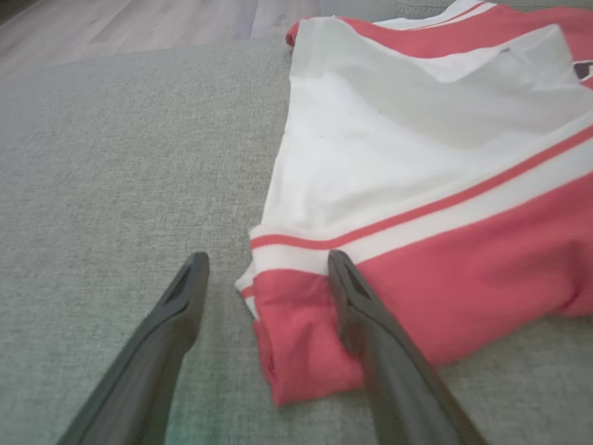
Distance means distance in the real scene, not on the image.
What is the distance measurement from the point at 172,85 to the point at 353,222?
161mm

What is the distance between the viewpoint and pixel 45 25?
140.6cm

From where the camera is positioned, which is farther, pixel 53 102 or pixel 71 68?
pixel 71 68

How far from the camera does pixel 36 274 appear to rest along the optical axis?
0.11 metres

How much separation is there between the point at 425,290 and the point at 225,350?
0.208 ft

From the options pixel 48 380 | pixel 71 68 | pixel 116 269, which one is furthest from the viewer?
pixel 71 68

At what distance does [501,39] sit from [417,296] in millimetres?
204

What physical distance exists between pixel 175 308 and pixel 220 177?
2.89 inches

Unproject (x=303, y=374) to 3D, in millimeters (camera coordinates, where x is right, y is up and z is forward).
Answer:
(2, -42, 82)

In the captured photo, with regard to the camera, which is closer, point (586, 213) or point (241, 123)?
point (586, 213)

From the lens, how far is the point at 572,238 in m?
0.09

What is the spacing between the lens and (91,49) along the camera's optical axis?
3.842 feet

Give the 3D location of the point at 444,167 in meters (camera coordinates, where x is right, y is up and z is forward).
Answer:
(0.056, 0.021, 0.122)

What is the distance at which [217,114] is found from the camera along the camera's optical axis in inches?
6.56

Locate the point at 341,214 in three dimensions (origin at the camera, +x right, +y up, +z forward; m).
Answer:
(0.016, 0.003, 0.115)

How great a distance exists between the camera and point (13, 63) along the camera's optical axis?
114.9 centimetres

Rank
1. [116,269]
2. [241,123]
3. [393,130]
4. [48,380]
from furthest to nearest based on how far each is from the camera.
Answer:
1. [241,123]
2. [393,130]
3. [116,269]
4. [48,380]

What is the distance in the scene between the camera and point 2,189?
0.14m

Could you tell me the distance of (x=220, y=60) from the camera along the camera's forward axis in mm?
222

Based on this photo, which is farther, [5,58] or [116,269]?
[5,58]

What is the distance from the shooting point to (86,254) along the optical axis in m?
0.11

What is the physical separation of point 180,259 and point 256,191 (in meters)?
0.04

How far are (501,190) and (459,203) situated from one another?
1.4 cm
